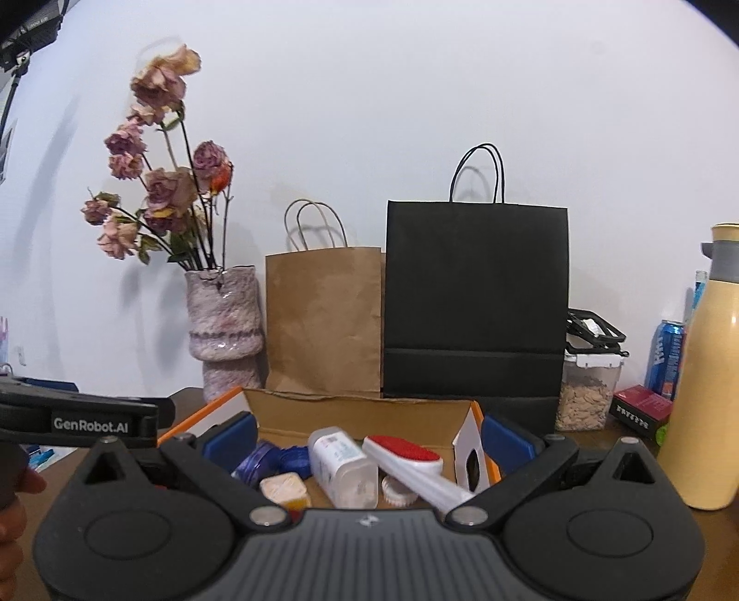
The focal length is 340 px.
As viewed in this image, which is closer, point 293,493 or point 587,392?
point 293,493

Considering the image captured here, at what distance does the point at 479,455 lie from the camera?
0.317 meters

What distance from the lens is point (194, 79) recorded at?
53.5cm

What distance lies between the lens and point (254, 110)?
532 millimetres

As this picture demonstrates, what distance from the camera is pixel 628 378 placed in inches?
19.97

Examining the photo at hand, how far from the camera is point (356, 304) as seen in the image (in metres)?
0.505

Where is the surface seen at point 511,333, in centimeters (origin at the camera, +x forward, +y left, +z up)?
(42.4, -18.5, 0.1)

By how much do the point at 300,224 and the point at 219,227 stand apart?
0.173m

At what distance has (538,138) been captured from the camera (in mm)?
458

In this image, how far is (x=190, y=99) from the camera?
54.6 cm

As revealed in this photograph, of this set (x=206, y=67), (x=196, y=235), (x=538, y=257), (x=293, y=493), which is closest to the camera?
(x=293, y=493)

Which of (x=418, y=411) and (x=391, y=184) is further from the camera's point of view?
(x=391, y=184)

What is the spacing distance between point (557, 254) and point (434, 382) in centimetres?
23.9

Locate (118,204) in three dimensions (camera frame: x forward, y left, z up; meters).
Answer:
(0.487, 0.481, 0.247)

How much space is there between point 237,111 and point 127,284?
47.3 centimetres

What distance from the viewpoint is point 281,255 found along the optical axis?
54.4 cm

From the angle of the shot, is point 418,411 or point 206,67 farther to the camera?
point 206,67

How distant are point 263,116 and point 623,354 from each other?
0.734 metres

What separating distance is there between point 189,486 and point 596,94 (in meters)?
0.742

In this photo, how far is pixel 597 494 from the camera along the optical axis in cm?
5.4

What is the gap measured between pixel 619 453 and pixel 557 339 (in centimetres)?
38.6

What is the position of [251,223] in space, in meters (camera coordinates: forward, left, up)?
(0.580, 0.219, 0.203)

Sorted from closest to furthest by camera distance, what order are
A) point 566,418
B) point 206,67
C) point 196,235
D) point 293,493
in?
point 293,493, point 566,418, point 196,235, point 206,67
